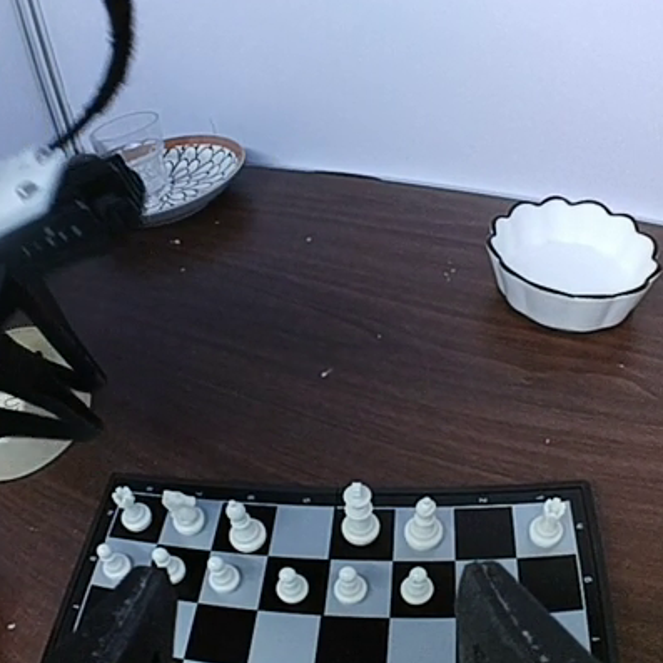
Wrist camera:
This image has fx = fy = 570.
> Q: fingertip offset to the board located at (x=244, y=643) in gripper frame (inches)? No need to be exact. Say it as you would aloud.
Left by one inch, down by six inches, forward by three inches.
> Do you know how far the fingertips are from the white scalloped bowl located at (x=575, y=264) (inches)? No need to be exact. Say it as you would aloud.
Seventeen inches.
